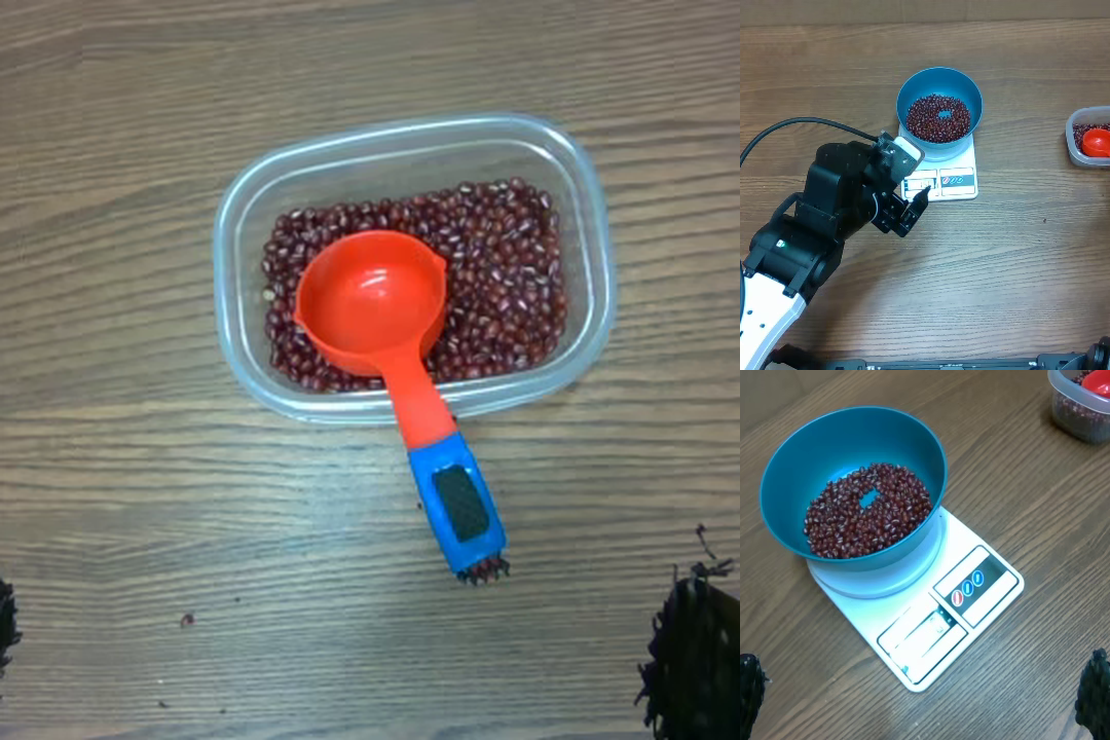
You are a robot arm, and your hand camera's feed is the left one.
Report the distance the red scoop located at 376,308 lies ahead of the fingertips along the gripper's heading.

8.4 inches more.

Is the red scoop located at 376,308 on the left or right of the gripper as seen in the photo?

Confirmed: right.

